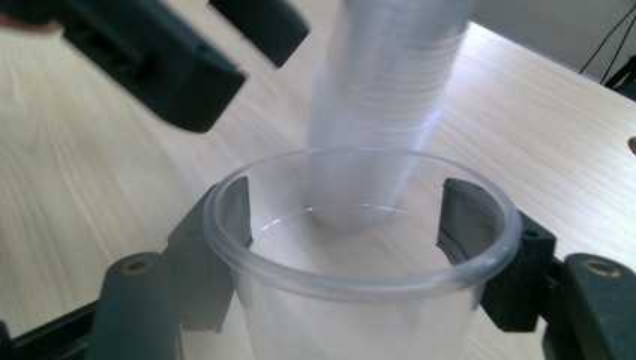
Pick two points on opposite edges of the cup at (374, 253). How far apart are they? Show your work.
Physical size ≈ 6.5 cm
Endpoints: (216, 253), (515, 253)
Apparent size = 515 − 216 = 299 px
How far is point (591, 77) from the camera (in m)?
1.21
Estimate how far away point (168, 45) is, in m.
0.07
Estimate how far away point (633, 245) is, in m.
0.24
